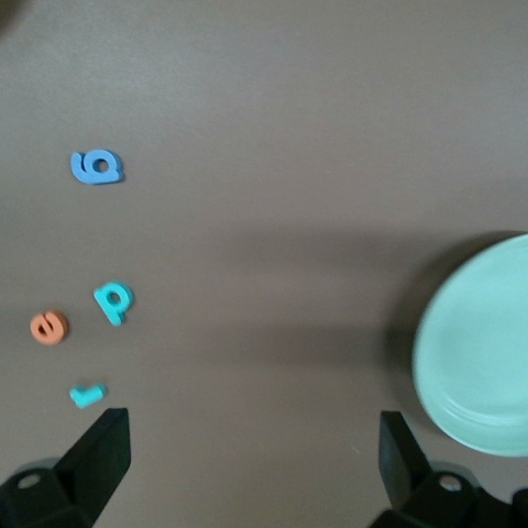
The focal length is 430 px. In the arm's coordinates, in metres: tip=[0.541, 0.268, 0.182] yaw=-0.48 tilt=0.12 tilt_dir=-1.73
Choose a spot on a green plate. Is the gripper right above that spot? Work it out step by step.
Green plate: at (524, 347)
Spot straight below the gripper: (261, 286)
Gap right in the picture ≈ 0.224 m
Gap up in the picture ≈ -0.060 m
Picture right, in the arm's axes = (cos(yaw), sin(yaw)) = (cos(-0.48), sin(-0.48)) = (0.887, -0.462)
Picture up, in the arm's axes = (-sin(yaw), cos(yaw)) = (0.462, 0.887)
Move = gap right × picture right + gap up × picture up = 0.224 × (0.887, -0.462) + (-0.060) × (0.462, 0.887) = (0.171, -0.157) m
Goal = tip + move = (0.541, 0.268) + (0.171, -0.157) = (0.712, 0.111) m
Length of the move = √(0.171² + (-0.157)²) = 0.232 m
Lined up (within 0.02 m)? 0.232 ≥ 0.02, so no
